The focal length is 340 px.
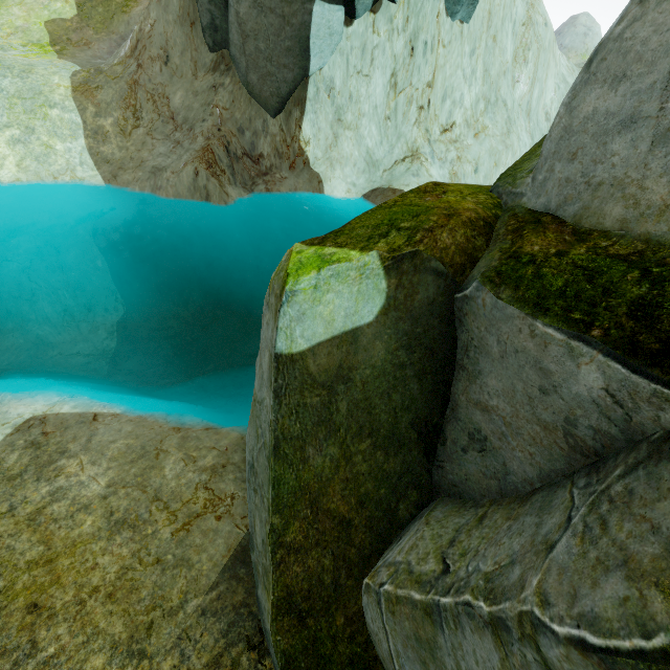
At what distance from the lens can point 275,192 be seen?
1756 cm

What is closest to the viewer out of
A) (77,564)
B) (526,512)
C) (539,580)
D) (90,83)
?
(539,580)

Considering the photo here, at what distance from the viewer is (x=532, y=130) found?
73.8ft

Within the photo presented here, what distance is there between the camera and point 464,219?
13.1 ft

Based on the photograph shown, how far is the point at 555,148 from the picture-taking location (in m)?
3.70

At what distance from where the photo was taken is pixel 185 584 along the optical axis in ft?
18.8

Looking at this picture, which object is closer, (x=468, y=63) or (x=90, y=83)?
(x=90, y=83)

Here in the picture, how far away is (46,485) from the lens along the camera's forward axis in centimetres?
653

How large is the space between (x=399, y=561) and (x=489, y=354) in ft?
7.51

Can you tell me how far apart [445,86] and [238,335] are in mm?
17195

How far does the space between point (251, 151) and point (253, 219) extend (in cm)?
349

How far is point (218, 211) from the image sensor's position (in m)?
16.0

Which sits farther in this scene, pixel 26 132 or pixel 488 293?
pixel 26 132

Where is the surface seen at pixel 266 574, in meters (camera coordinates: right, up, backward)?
(-1.01, -3.52, -4.93)

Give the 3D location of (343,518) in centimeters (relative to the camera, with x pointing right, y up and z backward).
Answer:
(12, -257, -468)

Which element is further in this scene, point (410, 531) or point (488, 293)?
point (410, 531)

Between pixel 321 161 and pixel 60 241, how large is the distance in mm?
13110

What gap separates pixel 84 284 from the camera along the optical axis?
1539cm

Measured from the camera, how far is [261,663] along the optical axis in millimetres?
5188

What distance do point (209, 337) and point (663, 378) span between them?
16.9 metres

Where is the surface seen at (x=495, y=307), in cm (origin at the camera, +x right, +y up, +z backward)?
(152, 26, -316)

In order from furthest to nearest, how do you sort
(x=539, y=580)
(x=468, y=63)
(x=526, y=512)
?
(x=468, y=63) > (x=526, y=512) > (x=539, y=580)

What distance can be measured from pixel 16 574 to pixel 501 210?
9.45m
